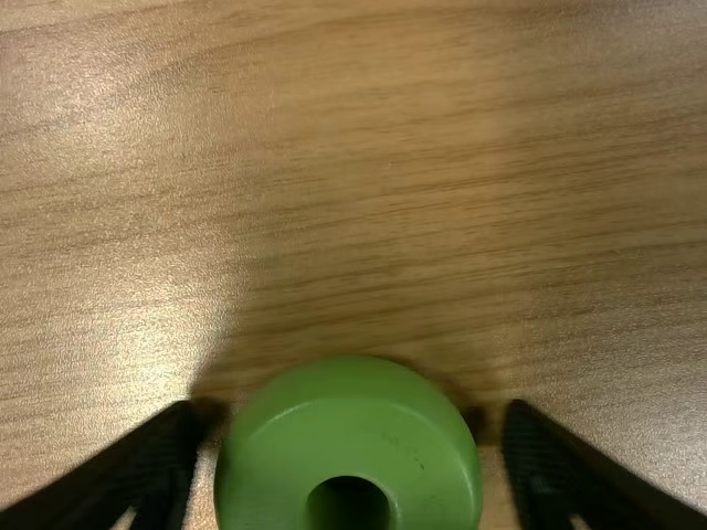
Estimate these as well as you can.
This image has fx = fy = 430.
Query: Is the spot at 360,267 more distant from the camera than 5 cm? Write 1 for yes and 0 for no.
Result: 1
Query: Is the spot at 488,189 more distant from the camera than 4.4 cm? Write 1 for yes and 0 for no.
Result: 1
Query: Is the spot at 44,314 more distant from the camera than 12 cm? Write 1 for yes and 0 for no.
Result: 0
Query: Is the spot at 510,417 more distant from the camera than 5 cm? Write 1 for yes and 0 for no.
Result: 1
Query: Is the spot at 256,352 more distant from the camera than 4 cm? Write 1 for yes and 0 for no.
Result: 1
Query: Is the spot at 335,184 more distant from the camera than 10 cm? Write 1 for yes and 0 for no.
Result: 0
